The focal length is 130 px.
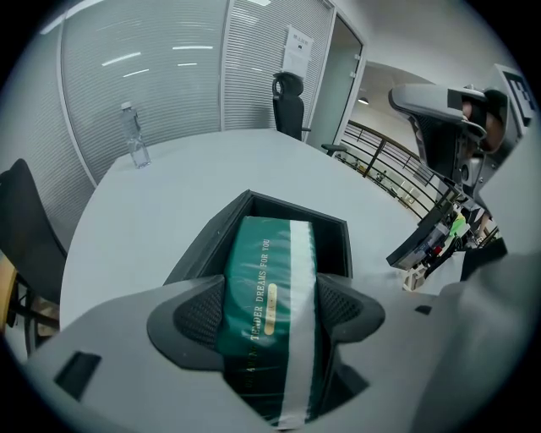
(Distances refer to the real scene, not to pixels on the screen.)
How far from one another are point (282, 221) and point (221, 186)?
0.23m

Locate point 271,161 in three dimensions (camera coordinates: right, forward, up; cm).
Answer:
(1.4, 41.1, 18.2)

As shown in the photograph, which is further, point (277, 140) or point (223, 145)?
point (277, 140)

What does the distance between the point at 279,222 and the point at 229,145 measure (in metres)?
0.52

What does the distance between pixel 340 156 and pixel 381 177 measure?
999mm

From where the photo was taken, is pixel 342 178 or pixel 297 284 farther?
pixel 342 178

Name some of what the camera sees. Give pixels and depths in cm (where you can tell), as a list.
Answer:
- green tissue pack (265, 253): 9.8 cm
- black box holder (330, 233): 14.2 cm
- office chair (289, 100): 62.9 cm
- water bottle (136, 139)

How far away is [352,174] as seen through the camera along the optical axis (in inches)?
17.77

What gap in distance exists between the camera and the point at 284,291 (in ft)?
0.26

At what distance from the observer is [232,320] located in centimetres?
6.9

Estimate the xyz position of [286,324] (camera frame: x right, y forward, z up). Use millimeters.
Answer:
(12, 66, -70)

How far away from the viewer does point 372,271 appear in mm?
185

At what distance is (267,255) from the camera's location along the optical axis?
0.319 ft

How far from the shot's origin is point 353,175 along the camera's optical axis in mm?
448

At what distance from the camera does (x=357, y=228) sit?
25.3cm

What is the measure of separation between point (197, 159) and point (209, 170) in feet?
0.33

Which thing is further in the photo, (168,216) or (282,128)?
(282,128)

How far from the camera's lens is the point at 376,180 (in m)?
1.92
